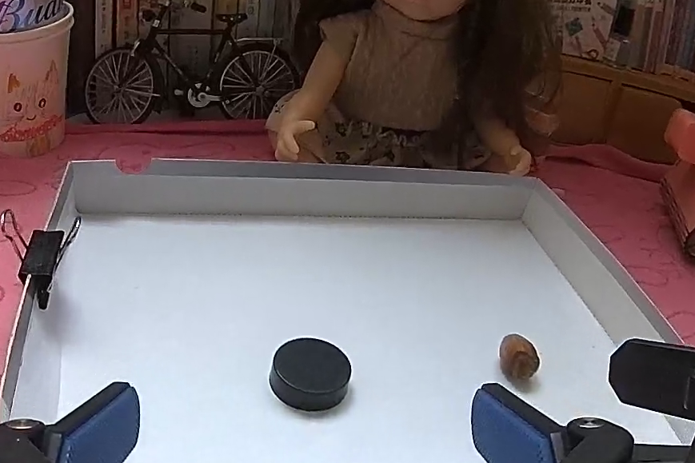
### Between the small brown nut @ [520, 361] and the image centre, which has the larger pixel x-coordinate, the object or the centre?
the object

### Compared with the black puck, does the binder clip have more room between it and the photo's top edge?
no

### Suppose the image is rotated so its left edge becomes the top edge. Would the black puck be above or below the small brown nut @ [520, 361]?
above

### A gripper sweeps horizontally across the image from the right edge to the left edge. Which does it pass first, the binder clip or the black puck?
the black puck

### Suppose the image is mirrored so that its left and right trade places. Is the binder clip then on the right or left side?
right

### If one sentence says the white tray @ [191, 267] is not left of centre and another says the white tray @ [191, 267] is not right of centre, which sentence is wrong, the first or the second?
the first

